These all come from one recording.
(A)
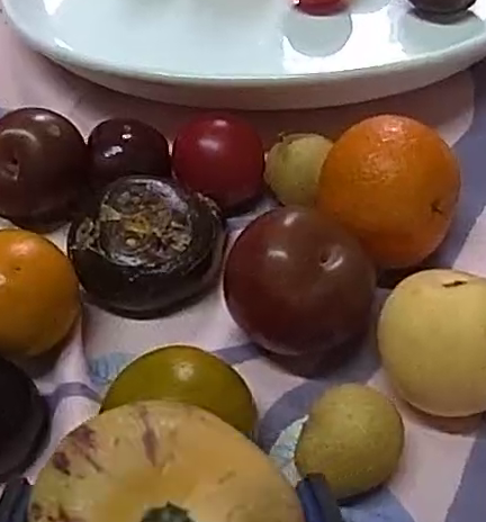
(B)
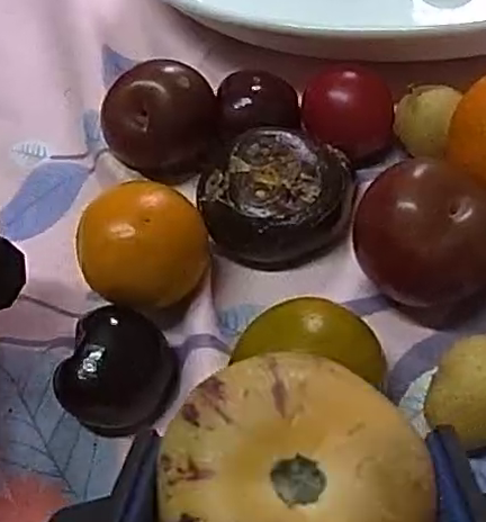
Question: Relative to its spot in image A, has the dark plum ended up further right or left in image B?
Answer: Right

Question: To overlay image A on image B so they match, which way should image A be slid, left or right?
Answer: Right

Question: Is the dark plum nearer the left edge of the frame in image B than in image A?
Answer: No

